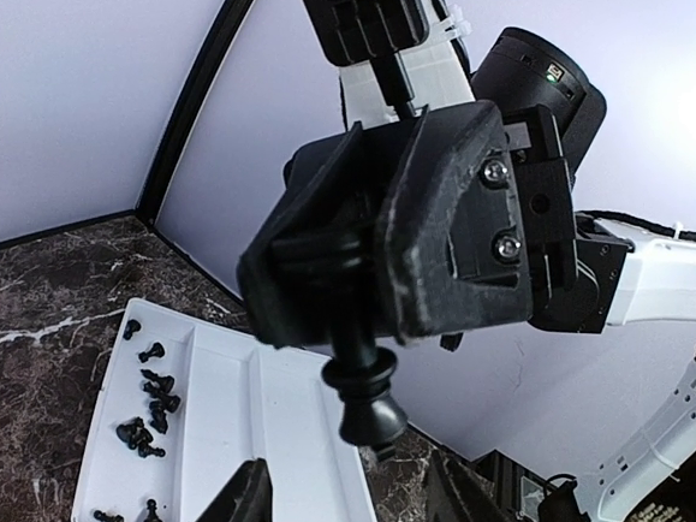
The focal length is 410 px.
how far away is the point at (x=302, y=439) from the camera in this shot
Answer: About 43.2 centimeters.
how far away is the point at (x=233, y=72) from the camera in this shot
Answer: About 58.6 centimeters.
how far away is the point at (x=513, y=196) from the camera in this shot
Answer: About 10.9 centimeters.
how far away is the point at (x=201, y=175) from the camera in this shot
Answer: About 64.4 centimeters.
